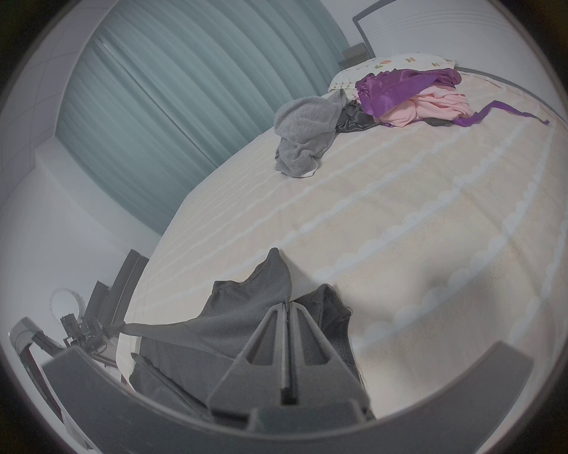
- Let me know how far beyond the point at (x=234, y=299) the point at (x=207, y=278) sits along the viewing direction. A rough figure will do.
- 3 in
- Estimate the extra distance from the camera to the point at (x=179, y=290) compared with the point at (x=406, y=230). A rough figure will do.
- 7 in
- How far does the camera sit from the point at (x=398, y=177)? A rough figure will do.
- 7 in
- Figure out whether the point at (x=175, y=210) or the point at (x=234, y=272) is nearer the camera.
- The point at (x=234, y=272)
- how far is it the point at (x=234, y=299) to the point at (x=179, y=290)
A rough figure will do.
- 9 in
